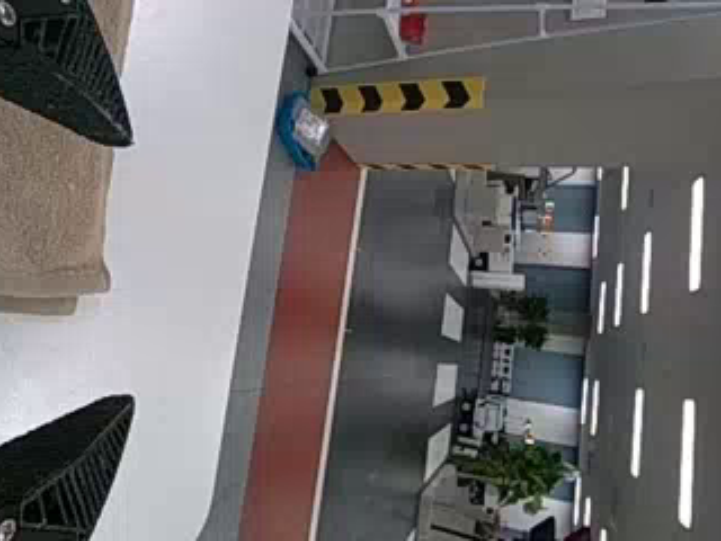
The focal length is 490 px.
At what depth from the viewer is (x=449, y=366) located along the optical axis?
7316 millimetres

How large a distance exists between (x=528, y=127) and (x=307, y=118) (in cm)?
98.6

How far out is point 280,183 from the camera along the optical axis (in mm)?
2148

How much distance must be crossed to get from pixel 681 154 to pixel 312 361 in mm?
2040

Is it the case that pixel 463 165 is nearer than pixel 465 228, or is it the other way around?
pixel 463 165

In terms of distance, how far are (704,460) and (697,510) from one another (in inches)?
18.85

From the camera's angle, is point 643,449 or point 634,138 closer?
point 634,138

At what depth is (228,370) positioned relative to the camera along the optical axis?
0.427 m

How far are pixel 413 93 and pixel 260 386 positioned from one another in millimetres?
1443

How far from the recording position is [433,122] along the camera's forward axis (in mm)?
2297

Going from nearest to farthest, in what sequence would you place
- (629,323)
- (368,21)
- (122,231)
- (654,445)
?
(122,231) → (368,21) → (654,445) → (629,323)

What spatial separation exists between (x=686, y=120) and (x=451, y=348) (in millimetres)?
5598

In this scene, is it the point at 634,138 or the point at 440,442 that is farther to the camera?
the point at 440,442

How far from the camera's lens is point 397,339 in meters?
4.385

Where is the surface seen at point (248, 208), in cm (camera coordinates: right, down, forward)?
(-10.2, -5.6, 43.7)

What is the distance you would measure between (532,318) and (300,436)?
10.978m

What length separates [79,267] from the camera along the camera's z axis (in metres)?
0.274

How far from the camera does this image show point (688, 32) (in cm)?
180.8

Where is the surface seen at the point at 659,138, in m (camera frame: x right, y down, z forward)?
(1.291, -0.573, 2.199)

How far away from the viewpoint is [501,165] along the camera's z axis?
8.742 feet

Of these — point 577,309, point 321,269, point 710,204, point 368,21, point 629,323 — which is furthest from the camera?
point 577,309

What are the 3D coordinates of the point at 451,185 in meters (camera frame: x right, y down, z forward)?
(1.152, -1.081, 6.348)

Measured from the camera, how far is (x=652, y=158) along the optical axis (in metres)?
2.397
